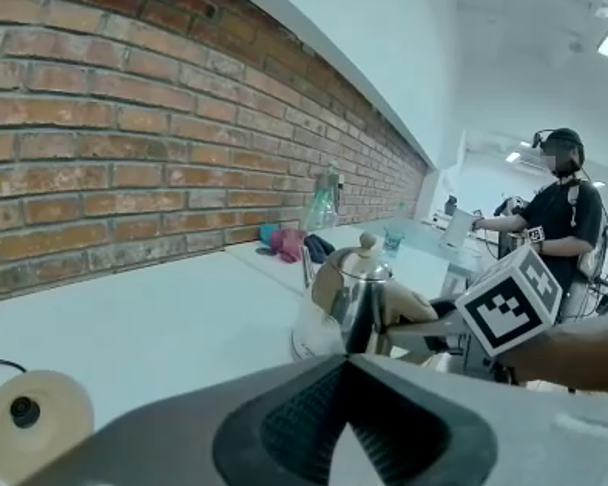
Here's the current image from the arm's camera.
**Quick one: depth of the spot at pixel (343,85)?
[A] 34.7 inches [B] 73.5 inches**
A

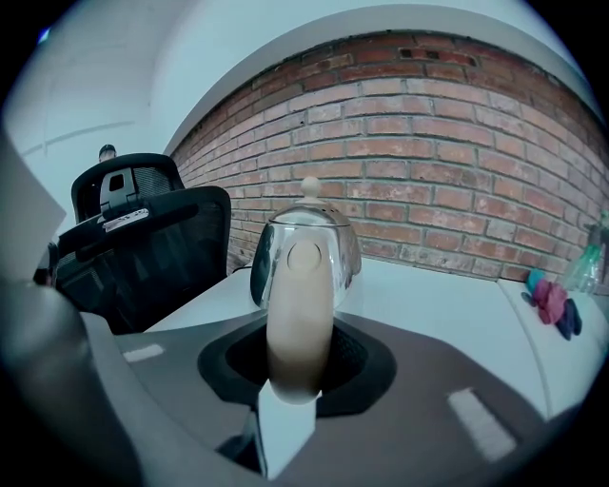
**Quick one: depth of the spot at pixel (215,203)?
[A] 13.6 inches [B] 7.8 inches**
A

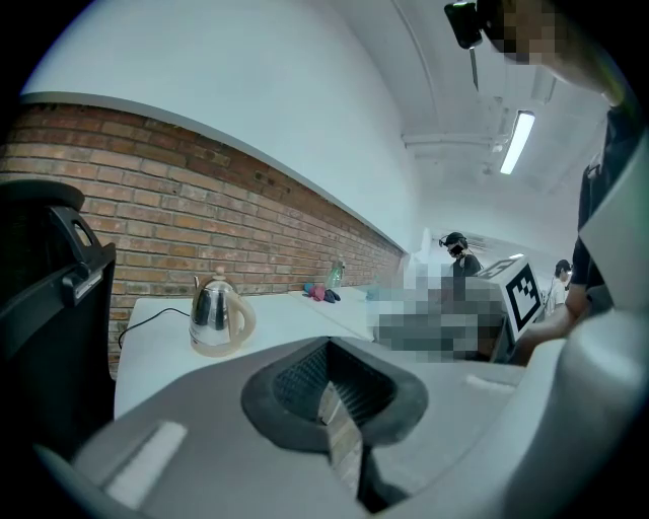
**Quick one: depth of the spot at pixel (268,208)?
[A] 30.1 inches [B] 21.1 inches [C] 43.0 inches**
A

